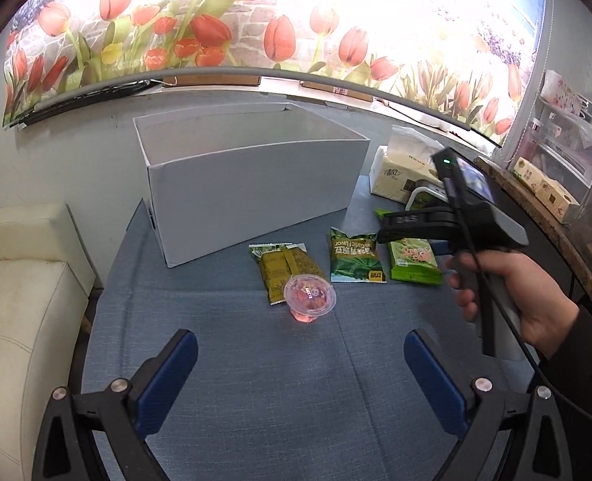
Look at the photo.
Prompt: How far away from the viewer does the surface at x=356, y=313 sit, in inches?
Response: 9.8 in

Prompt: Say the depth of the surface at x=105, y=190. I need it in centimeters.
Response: 51.9 cm

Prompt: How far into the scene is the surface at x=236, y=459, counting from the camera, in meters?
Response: 0.128 m

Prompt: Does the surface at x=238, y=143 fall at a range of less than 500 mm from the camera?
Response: yes

